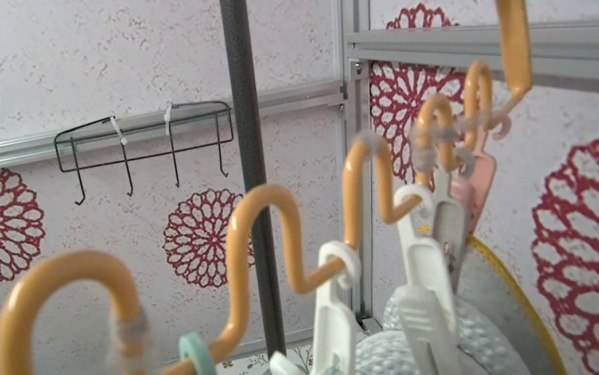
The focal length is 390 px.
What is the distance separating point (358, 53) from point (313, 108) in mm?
100

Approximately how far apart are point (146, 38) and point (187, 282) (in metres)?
0.373

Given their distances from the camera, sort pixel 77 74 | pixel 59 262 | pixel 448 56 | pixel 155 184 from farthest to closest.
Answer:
1. pixel 155 184
2. pixel 77 74
3. pixel 448 56
4. pixel 59 262

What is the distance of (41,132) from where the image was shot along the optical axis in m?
0.482

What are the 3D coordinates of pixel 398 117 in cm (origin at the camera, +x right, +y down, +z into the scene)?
(12.0, -8.6, 55.7)

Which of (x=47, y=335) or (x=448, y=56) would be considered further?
(x=47, y=335)

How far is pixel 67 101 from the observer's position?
484 millimetres

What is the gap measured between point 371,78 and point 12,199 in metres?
0.558

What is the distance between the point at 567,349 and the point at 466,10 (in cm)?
29.4

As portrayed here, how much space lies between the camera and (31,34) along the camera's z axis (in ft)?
1.459

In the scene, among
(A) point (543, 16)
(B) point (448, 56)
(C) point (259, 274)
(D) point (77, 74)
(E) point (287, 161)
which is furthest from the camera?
(E) point (287, 161)

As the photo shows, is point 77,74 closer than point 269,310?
No

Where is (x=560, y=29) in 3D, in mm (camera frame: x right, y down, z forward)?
(170, -101, 318)

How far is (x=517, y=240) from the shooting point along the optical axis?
1.376ft

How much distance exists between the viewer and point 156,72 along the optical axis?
51.8 cm

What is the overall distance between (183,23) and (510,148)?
1.320ft

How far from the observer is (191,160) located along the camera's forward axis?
575 mm

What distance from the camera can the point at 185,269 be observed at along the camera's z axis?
0.630m

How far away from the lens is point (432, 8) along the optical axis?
46.0 centimetres

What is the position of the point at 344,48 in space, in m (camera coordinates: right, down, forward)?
(0.056, -0.186, 0.588)

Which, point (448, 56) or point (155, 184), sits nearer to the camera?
point (448, 56)

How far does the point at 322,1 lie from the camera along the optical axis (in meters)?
0.576

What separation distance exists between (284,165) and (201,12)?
0.248 m
